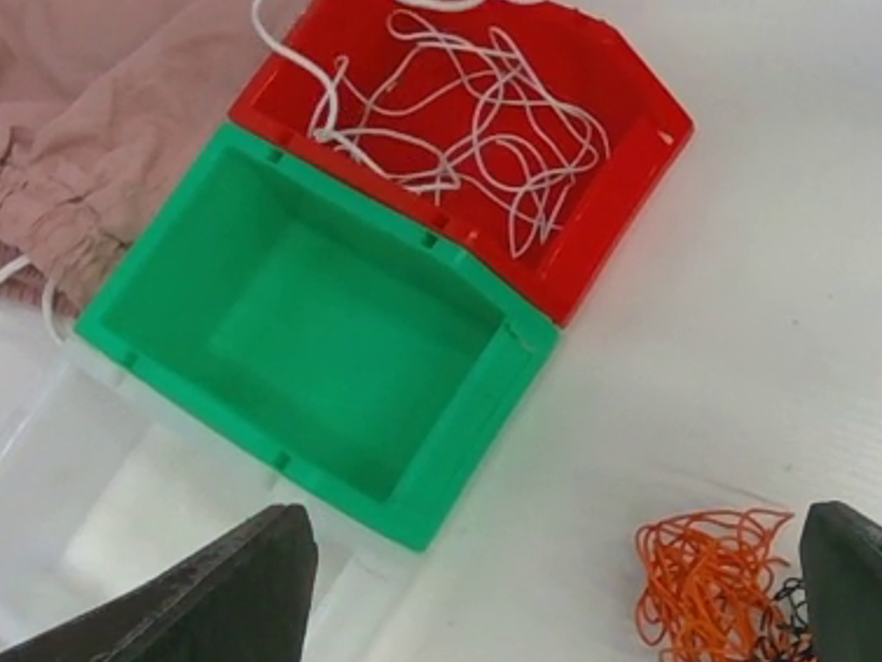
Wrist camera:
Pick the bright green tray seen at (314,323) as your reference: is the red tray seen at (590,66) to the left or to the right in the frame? right
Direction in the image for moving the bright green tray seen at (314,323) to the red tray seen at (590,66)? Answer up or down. up
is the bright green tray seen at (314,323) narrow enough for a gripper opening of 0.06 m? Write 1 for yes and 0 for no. 0
